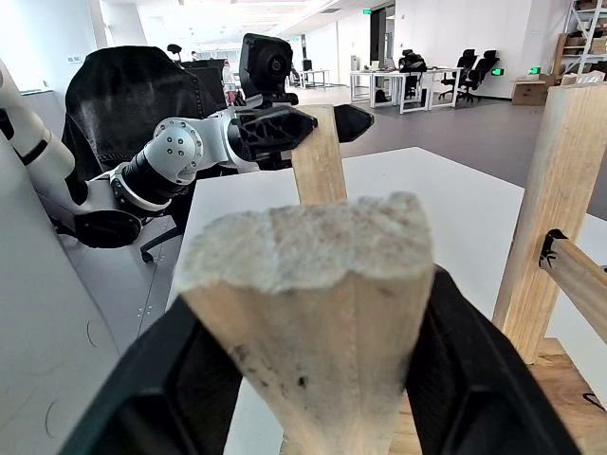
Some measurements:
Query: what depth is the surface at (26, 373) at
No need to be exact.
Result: 18 cm.
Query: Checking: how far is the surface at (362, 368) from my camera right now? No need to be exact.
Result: 7 cm.
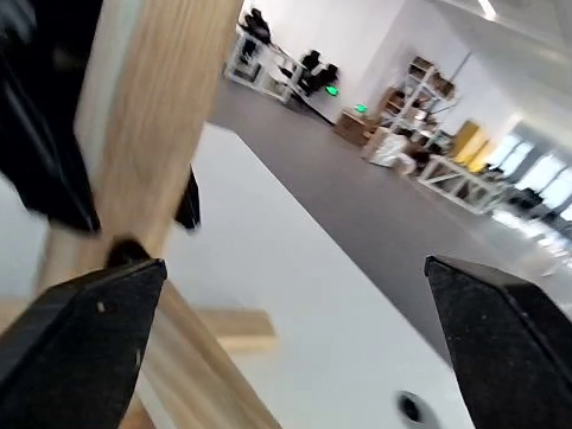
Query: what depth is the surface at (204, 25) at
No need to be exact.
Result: 14 cm.
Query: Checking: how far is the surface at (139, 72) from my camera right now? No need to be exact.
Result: 13 cm.
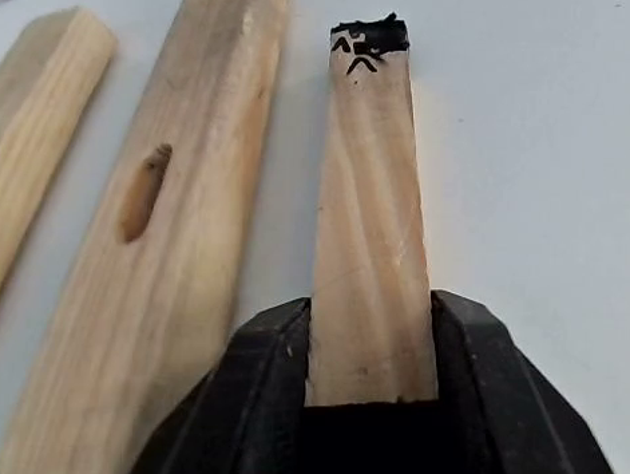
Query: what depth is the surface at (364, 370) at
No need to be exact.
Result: 8 cm.
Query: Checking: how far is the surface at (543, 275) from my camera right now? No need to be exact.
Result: 10 cm.
